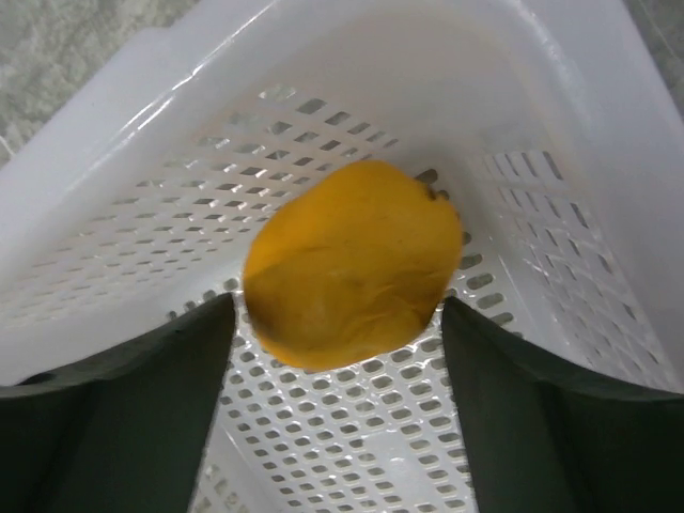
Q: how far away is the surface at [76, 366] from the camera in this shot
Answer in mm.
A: ~86 mm
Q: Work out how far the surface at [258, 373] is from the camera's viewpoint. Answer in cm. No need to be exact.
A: ~23 cm
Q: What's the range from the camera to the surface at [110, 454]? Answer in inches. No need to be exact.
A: ~3 in
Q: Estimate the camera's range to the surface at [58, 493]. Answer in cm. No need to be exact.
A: ~7 cm
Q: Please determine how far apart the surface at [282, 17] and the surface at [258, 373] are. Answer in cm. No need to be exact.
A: ~19 cm
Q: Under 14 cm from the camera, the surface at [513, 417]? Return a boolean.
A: True
